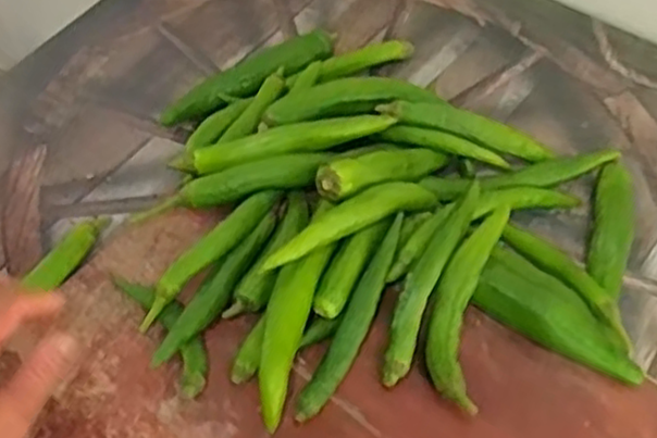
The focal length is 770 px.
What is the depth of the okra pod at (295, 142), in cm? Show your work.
Edges: (192, 159), (396, 119)
Real size ≈ 13.9 cm
Size in pixels = √((396 − 192)² + (159 − 119)²) = 208 px
Distance = focal length × real size ÷ size in pixels = 770 × 13.9 ÷ 208 = 51.5 cm
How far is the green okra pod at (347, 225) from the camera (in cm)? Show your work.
Edges: (260, 267), (436, 198)
Real size ≈ 11.7 cm
Size in pixels = √((436 − 260)² + (267 − 198)²) = 189 px
Distance = focal length × real size ÷ size in pixels = 770 × 11.7 ÷ 189 = 47.7 cm
